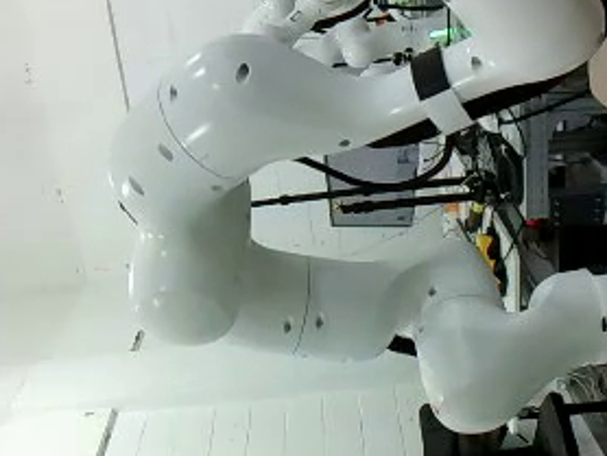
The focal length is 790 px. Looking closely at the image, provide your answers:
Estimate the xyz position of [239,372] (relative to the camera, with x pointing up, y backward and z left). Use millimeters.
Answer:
(-666, -3628, 302)

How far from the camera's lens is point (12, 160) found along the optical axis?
154.45 inches

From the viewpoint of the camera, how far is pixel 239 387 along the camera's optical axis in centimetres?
351.5

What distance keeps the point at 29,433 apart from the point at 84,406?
0.285 m

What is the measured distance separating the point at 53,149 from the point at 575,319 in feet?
11.569

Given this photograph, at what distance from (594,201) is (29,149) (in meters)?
2.921

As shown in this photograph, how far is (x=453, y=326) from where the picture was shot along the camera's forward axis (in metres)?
0.790

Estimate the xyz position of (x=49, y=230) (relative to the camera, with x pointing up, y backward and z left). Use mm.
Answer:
(7, -4108, 1365)

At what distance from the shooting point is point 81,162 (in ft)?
13.021

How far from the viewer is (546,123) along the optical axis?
1.852 meters

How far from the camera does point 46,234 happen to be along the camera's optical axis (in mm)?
4116

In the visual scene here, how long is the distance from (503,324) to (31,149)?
11.636ft

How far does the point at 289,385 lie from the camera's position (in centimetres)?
352.9

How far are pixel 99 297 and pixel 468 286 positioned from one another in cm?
368.6

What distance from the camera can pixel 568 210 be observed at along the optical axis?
1979 mm

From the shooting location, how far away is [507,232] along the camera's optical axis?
6.686 feet

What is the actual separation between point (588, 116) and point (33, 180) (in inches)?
115.67

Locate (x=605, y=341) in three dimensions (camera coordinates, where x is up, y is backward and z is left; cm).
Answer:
(-11.8, -80.9, -32.8)
